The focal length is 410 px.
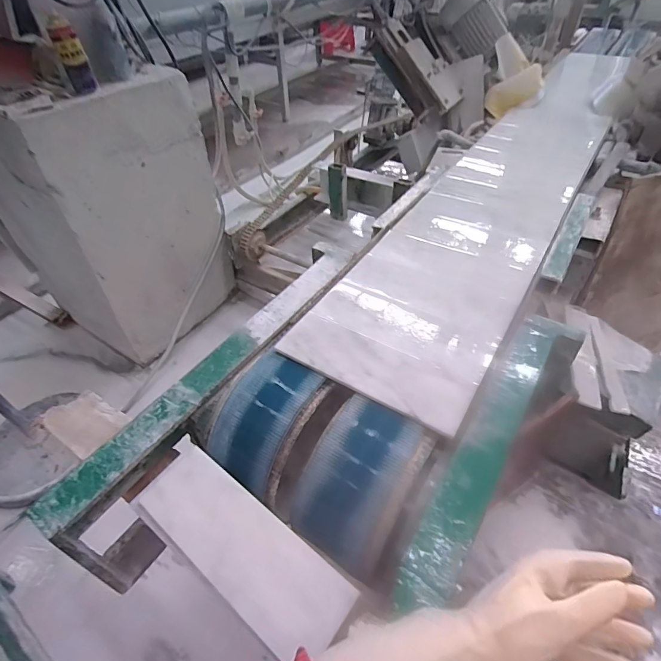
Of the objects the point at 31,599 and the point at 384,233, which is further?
the point at 31,599

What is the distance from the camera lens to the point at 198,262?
1.55 meters

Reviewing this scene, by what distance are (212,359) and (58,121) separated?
811mm

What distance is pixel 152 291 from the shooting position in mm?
1498

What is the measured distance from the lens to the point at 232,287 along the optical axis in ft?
6.00

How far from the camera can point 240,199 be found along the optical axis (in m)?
2.45

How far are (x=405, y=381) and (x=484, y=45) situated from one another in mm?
1324

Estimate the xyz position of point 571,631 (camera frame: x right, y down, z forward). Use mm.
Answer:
(177, 221, 307)

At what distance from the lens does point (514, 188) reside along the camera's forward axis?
3.346 feet

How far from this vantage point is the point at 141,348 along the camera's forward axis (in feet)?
5.07

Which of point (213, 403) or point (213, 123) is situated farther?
point (213, 123)

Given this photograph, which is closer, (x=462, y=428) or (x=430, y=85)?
(x=462, y=428)

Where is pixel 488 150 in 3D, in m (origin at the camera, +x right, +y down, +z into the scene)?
(0.444, -0.507, 1.147)

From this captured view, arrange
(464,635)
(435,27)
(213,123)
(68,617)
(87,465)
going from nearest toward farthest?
(464,635), (87,465), (68,617), (435,27), (213,123)

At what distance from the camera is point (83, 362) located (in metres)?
1.64

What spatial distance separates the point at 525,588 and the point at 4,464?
1.50 metres

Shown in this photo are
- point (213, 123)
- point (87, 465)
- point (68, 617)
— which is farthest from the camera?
point (213, 123)

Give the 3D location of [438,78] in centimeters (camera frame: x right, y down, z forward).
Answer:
(36.1, -83.7, 134.9)

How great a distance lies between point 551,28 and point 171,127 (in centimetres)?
176.5

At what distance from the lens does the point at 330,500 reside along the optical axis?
1.826ft

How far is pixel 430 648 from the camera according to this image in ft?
0.97

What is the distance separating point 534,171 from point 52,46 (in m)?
1.32

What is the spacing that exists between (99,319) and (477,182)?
1.44m
